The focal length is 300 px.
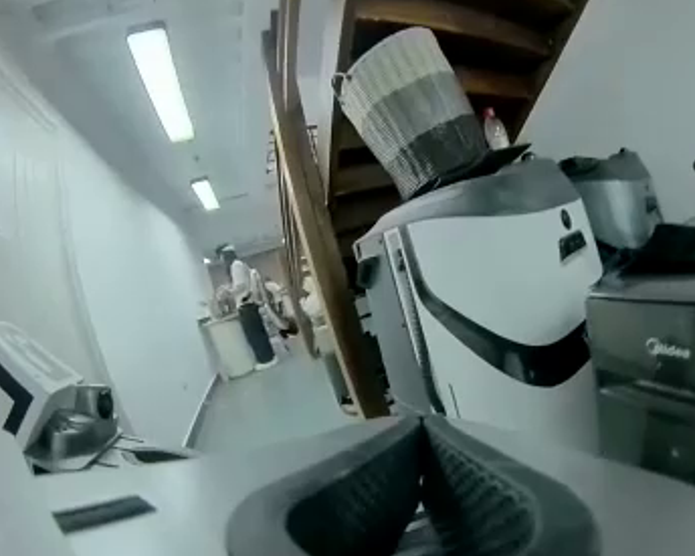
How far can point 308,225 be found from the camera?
159.0 cm

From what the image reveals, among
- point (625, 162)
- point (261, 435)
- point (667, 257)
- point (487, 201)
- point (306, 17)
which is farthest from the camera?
point (261, 435)

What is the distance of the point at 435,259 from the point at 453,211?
4.89 inches

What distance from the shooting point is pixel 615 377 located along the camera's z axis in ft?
0.85

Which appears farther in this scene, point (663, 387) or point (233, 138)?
point (233, 138)

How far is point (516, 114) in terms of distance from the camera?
5.013 ft

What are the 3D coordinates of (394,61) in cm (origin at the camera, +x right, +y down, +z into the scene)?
(10.4, -60.3, 73.9)

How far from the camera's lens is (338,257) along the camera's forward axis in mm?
1620

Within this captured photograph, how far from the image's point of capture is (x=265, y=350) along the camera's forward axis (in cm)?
412.9

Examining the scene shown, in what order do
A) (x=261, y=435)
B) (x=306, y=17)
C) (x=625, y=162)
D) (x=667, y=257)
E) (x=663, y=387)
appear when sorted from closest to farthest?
(x=663, y=387) → (x=667, y=257) → (x=625, y=162) → (x=306, y=17) → (x=261, y=435)

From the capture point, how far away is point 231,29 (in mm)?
1677

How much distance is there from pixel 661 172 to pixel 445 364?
1.42 m

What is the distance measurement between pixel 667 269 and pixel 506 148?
52.1 centimetres

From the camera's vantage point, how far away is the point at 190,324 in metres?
3.64

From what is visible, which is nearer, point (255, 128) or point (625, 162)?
point (625, 162)

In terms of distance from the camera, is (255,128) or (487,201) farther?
(255,128)

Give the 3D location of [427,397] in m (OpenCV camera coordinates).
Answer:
(0.220, 0.351, 0.836)

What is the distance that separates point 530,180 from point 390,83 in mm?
480

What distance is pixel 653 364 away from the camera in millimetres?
206

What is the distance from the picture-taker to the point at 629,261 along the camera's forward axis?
11.21 inches

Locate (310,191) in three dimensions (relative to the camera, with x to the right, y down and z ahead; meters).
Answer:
(-0.203, -0.447, 1.584)

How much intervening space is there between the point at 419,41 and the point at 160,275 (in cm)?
334.1

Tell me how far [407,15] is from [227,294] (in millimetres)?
3894
